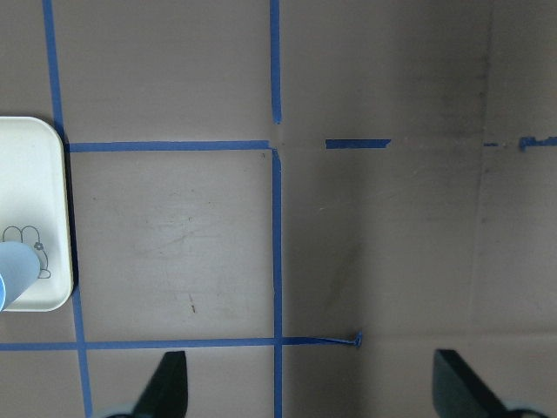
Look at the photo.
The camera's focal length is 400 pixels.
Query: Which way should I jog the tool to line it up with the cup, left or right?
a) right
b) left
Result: b) left
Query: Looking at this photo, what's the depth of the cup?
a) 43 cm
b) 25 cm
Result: a) 43 cm
